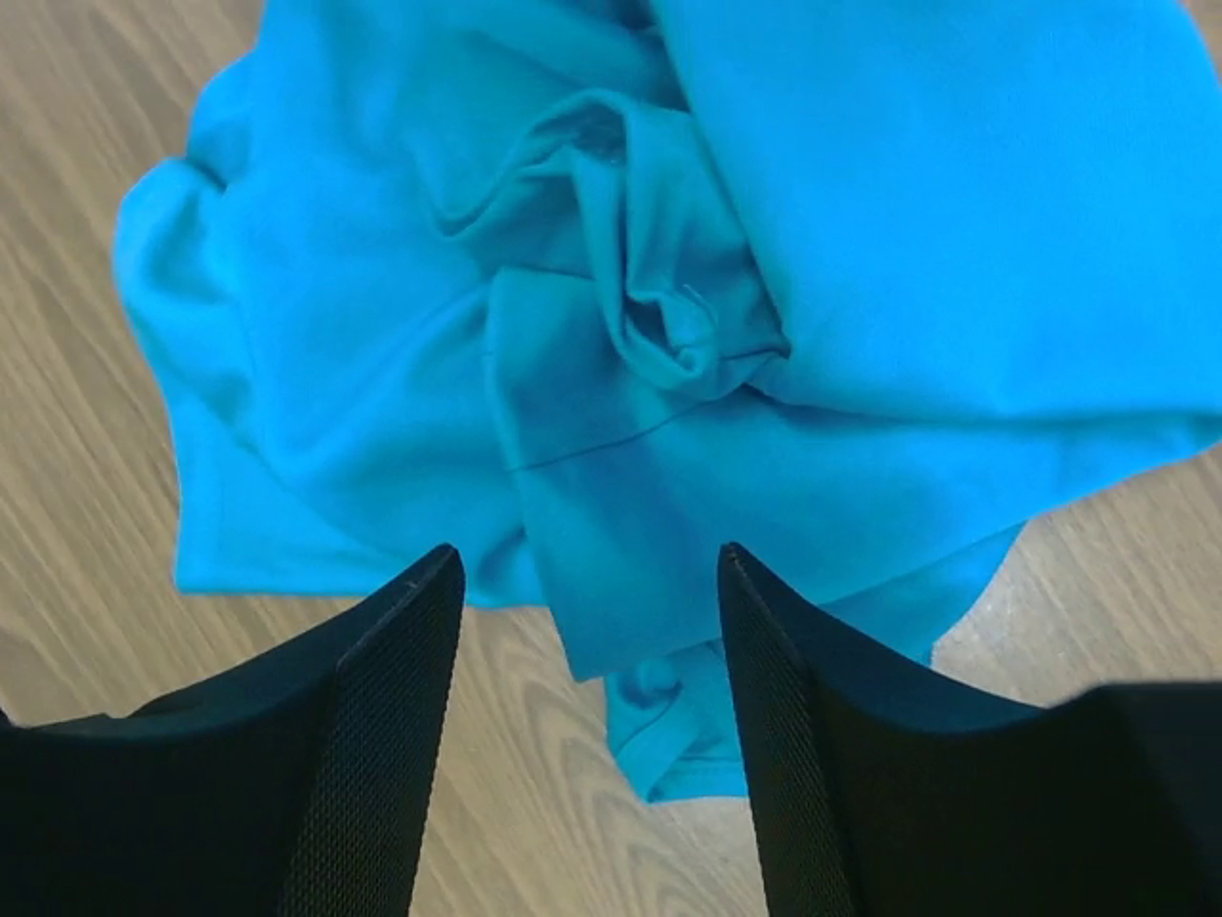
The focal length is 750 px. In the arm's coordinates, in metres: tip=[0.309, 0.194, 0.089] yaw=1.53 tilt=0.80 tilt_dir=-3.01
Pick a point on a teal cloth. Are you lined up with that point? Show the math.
Teal cloth: at (468, 354)
Spot straight below the gripper: (585, 561)
Offset right in the picture ≈ -0.032 m
Offset up in the picture ≈ 0.043 m
Picture right, in the arm's axes = (cos(yaw), sin(yaw)) = (cos(1.53), sin(1.53)) = (0.041, 0.999)
Picture up, in the arm's axes = (-sin(yaw), cos(yaw)) = (-0.999, 0.041)
Move = offset right × picture right + offset up × picture up = -0.032 × (0.041, 0.999) + 0.043 × (-0.999, 0.041) = (-0.044, -0.030) m
Target = tip + move = (0.309, 0.194) + (-0.044, -0.030) = (0.265, 0.164) m
Distance to move = √((-0.044)² + (-0.030)²) = 0.053 m
Lined up (within 0.02 m)? 0.053 ≥ 0.02, so no
